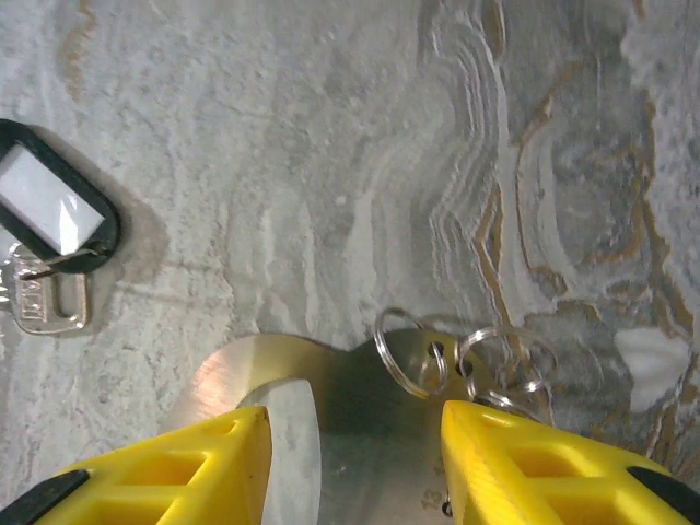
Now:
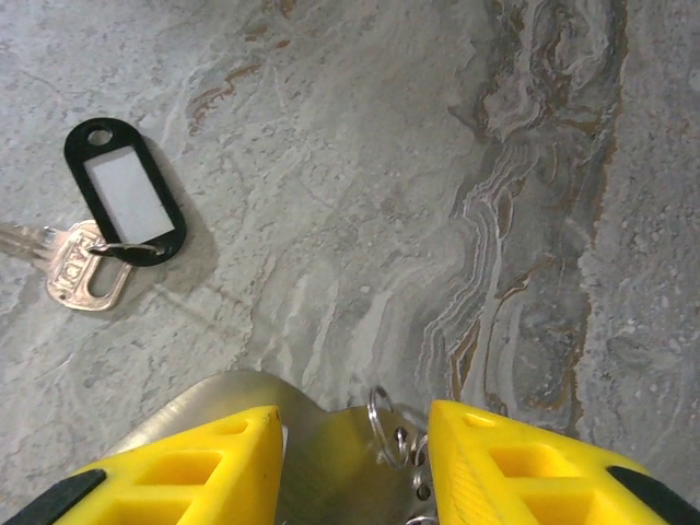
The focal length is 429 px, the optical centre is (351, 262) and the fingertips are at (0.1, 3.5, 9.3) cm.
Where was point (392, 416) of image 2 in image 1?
[421, 333]
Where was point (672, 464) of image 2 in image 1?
out of view
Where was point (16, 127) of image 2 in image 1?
out of view
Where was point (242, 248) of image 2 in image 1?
[186, 209]
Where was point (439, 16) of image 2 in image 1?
out of view
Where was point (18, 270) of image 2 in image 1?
out of view
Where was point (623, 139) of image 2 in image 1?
out of view
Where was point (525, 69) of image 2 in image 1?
out of view
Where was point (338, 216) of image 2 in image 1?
[277, 124]
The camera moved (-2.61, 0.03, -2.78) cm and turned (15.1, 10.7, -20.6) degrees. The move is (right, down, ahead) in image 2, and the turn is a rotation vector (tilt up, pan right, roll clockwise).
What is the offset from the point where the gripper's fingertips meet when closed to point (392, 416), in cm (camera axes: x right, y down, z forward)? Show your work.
Same point in image 1: (421, 333)
Lens distortion: small
Corrected for the turn = (421, 333) rotated by (-15.1, -10.7, 20.6) degrees = (291, 462)
Parallax in x = 291 − 392 = -101 px
Pixels from centre = 291 − 351 = -60 px
Depth = (focal length × move right − pixels from centre × move ahead) / parallax = (429 × (-2.61) − (-60) × (-2.78)) / (-101) = (-1119.69 − 166.8) / (-101) = -1286.49 / (-101) = 12.7 cm
Right of the camera = (x − centre x) × depth / focal length = (392 − 351) × 12.7 / 429 = 1.2 cm
Down from the camera = (y − centre y) × depth / focal length = (416 − 262) × 12.7 / 429 = 4.6 cm
From the fingertips = (right, down, depth) − fingertips = (1.2, 4.6, 12.7) − (0.1, 3.5, 9.3) = (1.1, 1.1, 3.4) cm
Between the fingers? no
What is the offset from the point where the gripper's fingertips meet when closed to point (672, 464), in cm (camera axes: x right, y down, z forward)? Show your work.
Same point in image 1: out of view, so can't triangulate
Depth ≈ 14.3 cm
Right of the camera = (x − centre x) × depth / focal length = (672 − 351) × 14.3 / 429 = 10.7 cm
Down from the camera = (y − centre y) × depth / focal length = (464 − 262) × 14.3 / 429 = 6.7 cm
From the fingertips = (right, down, depth) − fingertips = (10.7, 6.7, 14.3) − (0.1, 3.5, 9.3) = (10.6, 3.2, 5.0) cm
Between the fingers? no
